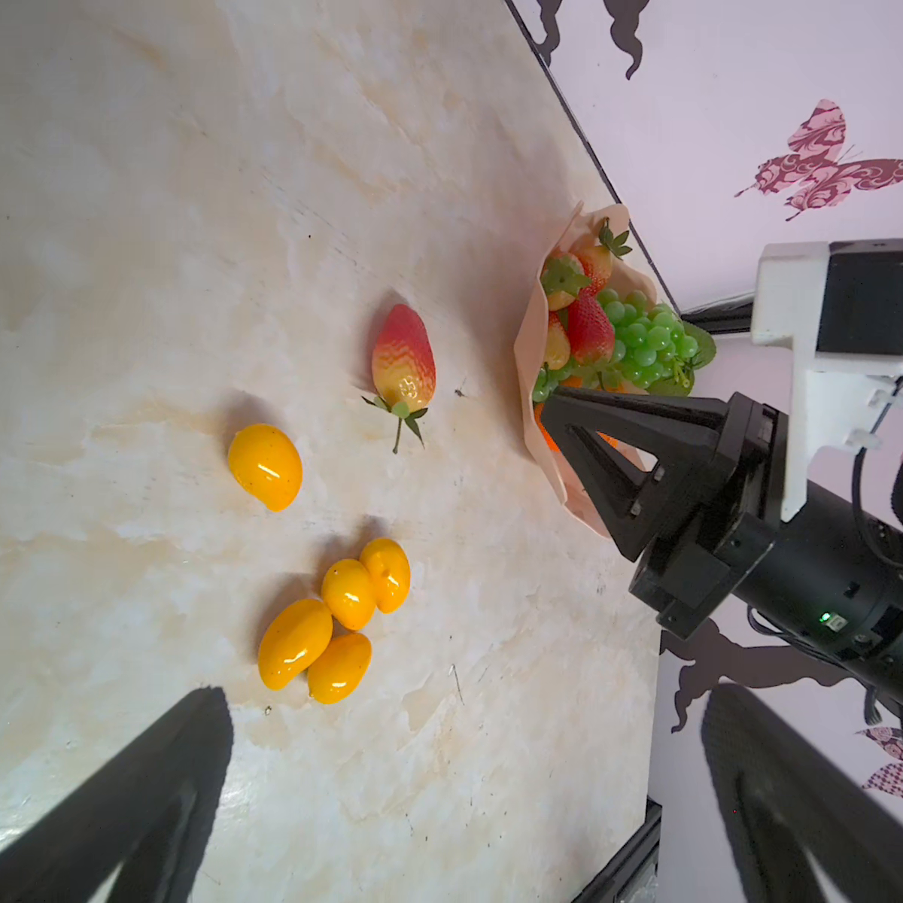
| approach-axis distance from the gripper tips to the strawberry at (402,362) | 197 mm |
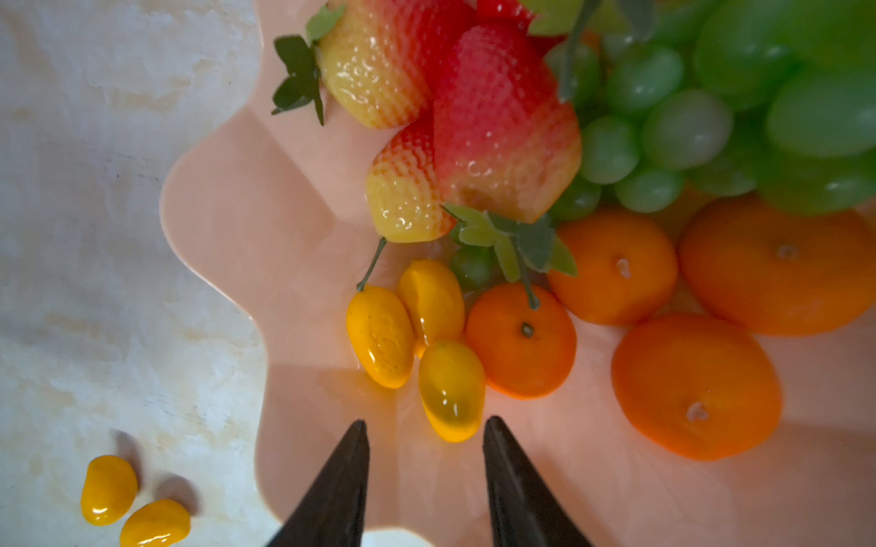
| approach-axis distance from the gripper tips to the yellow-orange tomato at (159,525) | 35 mm |
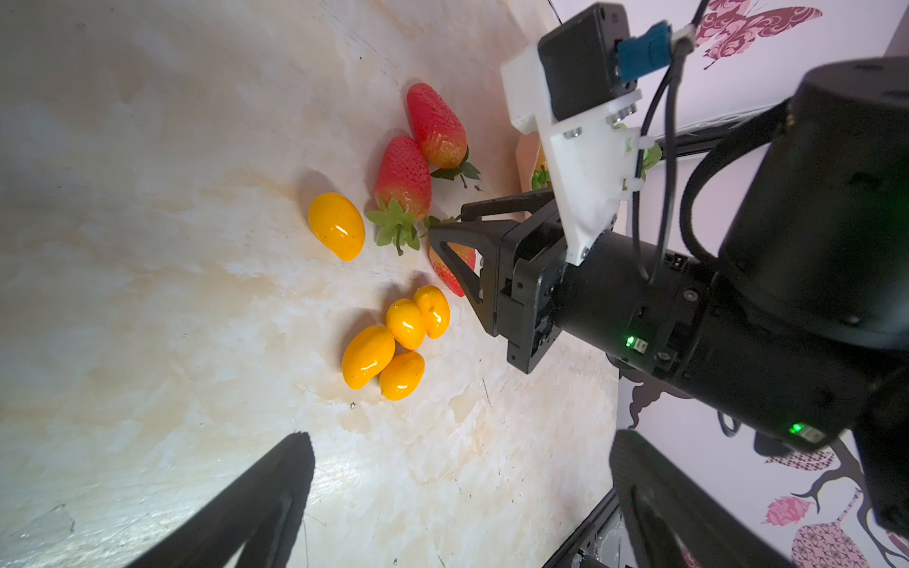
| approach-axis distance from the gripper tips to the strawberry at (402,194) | 141 mm |
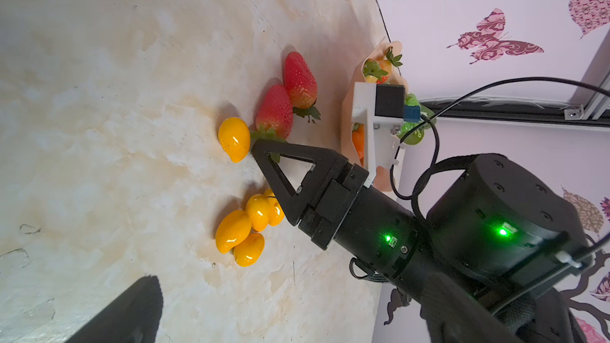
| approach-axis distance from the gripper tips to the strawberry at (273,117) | 185 mm |
